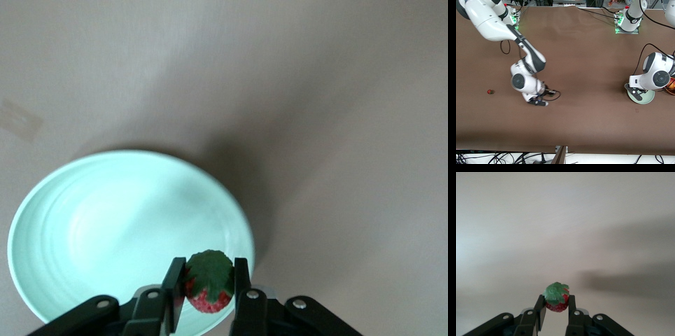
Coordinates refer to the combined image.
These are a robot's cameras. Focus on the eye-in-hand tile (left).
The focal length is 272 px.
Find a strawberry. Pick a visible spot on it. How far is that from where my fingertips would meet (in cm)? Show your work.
Where the fingertips would meet: pixel (209, 273), depth ≈ 16.4 cm
Strawberry: pixel (209, 298), depth ≈ 13.7 cm
Ahead = object depth - fingertip depth = 13.7 - 16.4 = -2.7 cm
Right of the fingertips ≈ 0.2 cm
Down from the fingertips ≈ 0.2 cm
Distance = √(ahead² + right² + down²) = √((-2.7)² + 0.2² + 0.2²) = 2.7 cm
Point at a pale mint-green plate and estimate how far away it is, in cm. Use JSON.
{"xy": [105, 231], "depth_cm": 23.9}
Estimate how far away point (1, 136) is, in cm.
21.0
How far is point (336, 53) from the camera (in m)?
0.214
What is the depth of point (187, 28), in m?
0.198
